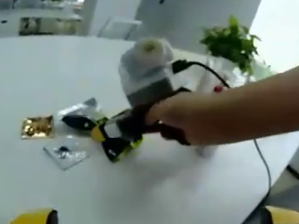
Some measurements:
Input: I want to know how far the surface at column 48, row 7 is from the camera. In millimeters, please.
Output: 3730 mm.
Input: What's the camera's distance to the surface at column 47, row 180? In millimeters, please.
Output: 232 mm.
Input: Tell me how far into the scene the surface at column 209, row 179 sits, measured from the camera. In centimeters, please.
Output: 32.9 cm.
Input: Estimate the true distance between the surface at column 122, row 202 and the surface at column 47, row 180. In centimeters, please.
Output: 11.1 cm.
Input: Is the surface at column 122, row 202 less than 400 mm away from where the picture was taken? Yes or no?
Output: Yes.
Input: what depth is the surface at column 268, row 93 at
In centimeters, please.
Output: 18.0 cm.
